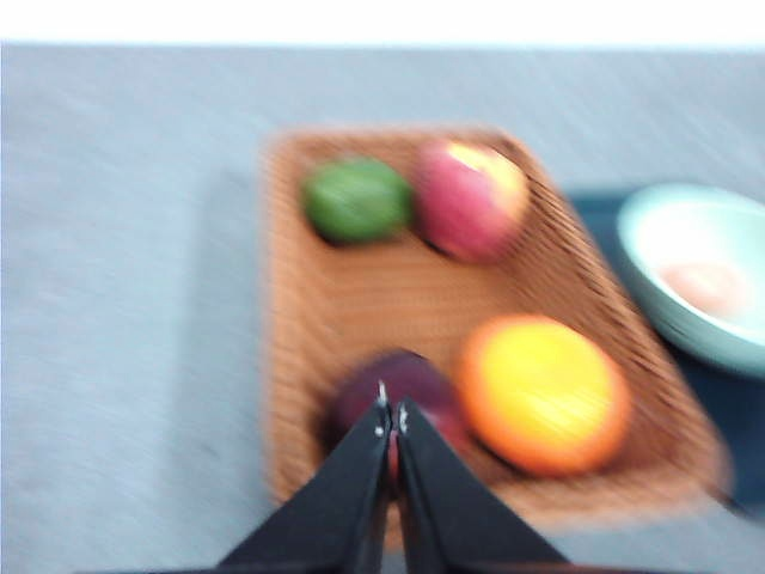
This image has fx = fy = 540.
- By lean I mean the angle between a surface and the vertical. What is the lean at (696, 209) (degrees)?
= 32
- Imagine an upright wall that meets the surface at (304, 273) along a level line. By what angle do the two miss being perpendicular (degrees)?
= 66
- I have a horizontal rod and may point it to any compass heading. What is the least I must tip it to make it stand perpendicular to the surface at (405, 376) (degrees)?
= 85
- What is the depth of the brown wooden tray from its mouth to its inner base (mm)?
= 56
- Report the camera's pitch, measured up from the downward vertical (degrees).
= 45
